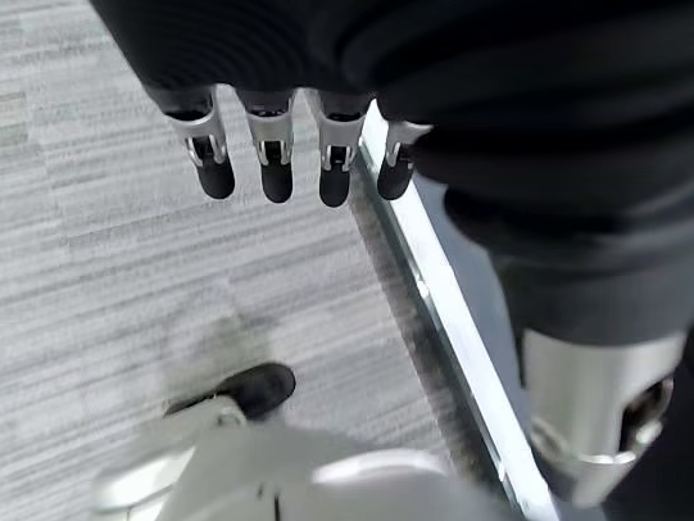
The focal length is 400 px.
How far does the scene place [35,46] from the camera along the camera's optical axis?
632mm

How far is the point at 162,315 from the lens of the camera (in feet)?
1.867

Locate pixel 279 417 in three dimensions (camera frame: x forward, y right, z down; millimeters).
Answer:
(571, -99, 230)

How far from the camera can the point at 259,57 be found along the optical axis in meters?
0.081

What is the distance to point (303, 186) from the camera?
2.205 ft

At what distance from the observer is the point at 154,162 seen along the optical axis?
62.6cm

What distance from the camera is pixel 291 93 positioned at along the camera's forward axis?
0.124m

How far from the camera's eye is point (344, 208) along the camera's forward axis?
0.680 meters

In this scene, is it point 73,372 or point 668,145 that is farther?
point 73,372

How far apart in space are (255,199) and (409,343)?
1.122 ft

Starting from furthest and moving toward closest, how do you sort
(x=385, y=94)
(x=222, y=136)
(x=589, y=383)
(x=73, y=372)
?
(x=73, y=372) → (x=222, y=136) → (x=589, y=383) → (x=385, y=94)

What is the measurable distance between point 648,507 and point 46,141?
98.9cm

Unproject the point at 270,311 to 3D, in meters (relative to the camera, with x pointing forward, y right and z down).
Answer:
(0.606, -0.119, 0.078)

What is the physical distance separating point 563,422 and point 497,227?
8.0 cm

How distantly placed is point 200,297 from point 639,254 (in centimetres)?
58.7

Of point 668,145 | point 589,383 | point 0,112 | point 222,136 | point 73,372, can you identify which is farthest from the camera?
point 0,112

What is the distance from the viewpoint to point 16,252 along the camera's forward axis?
546mm

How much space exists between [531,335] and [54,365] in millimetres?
618

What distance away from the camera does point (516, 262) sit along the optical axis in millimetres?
86

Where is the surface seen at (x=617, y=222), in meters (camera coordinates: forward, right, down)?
(0.064, 0.042, -0.006)

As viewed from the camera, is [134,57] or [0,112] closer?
[134,57]

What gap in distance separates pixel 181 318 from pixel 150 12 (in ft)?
1.836

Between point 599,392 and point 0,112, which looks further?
point 0,112
